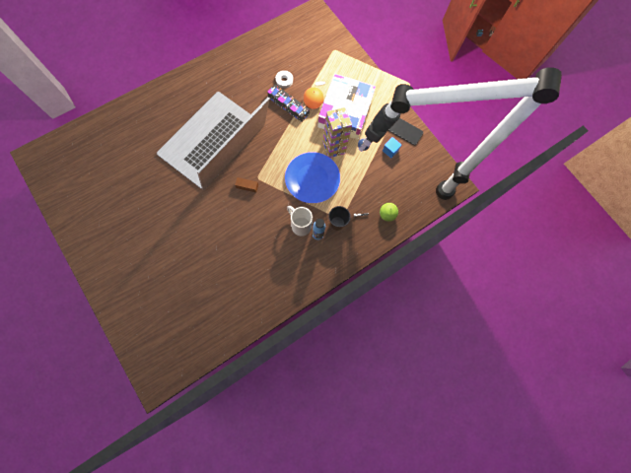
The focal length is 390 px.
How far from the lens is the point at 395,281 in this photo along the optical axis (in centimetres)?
204.2

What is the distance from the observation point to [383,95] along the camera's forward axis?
1623 millimetres

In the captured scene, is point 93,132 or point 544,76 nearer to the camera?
point 544,76

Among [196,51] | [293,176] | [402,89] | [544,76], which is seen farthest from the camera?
[196,51]

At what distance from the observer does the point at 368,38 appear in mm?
2444

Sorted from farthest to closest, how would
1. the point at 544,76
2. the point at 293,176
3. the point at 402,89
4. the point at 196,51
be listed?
the point at 196,51 > the point at 293,176 > the point at 402,89 > the point at 544,76

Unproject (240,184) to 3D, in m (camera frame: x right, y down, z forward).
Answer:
(-0.280, -0.192, 1.461)

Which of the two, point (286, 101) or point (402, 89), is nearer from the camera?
point (402, 89)

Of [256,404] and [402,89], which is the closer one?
[402,89]

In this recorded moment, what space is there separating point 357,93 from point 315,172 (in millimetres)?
351

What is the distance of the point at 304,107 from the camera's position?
1.55 metres

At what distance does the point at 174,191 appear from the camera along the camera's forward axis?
1.48 metres

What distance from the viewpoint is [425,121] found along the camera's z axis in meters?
2.30

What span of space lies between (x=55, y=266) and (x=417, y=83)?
2.24 m

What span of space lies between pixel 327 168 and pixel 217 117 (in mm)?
482

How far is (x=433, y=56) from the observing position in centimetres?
242.7

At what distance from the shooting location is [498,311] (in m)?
2.02

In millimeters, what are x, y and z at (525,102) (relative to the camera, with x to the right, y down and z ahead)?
(506, -321, 947)

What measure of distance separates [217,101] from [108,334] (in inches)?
37.66

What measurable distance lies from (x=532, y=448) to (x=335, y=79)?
1.90 metres

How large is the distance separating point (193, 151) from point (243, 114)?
0.798 feet

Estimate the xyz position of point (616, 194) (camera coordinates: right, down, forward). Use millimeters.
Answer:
(1586, -221, 2074)

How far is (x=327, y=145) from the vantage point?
1.48 meters
